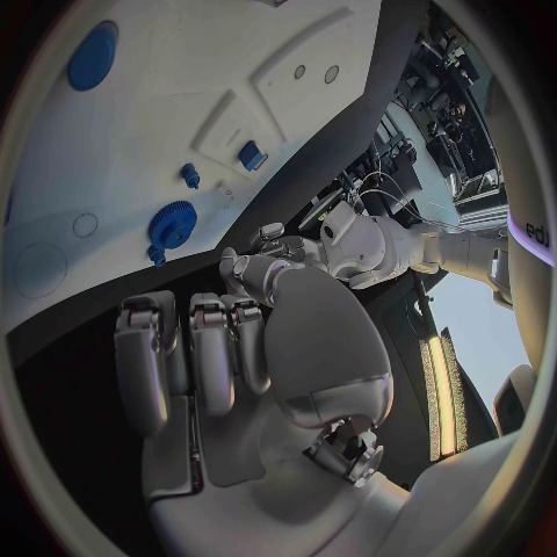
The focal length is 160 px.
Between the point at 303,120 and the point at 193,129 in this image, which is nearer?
the point at 193,129

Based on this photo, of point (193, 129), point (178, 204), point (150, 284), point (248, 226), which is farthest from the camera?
point (248, 226)

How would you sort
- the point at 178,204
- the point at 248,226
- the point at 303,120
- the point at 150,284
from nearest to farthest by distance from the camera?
the point at 178,204 < the point at 303,120 < the point at 150,284 < the point at 248,226

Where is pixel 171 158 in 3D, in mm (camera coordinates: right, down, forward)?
(-88, -83, 102)

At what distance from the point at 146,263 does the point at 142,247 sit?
3.7 centimetres

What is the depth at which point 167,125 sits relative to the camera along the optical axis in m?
0.078

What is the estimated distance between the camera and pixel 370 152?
1.861ft

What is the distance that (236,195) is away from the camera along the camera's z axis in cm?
23.6

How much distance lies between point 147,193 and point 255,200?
0.223 m

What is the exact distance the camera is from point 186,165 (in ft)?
0.393

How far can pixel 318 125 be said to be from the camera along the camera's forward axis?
0.679 feet

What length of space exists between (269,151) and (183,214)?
0.127 metres

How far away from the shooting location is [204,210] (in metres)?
0.204

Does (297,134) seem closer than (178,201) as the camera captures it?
No

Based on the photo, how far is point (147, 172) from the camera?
9.3cm

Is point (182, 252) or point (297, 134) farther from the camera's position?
point (182, 252)

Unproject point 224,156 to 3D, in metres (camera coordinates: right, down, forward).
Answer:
(-0.051, -0.102, 0.139)

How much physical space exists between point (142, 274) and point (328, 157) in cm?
46.5

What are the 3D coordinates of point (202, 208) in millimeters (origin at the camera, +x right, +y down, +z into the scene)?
(-99, -78, 196)

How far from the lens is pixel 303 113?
0.161 meters

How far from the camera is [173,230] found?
6.01 inches

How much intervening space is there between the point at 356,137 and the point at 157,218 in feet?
1.653

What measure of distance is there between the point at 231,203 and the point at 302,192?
29.6 cm
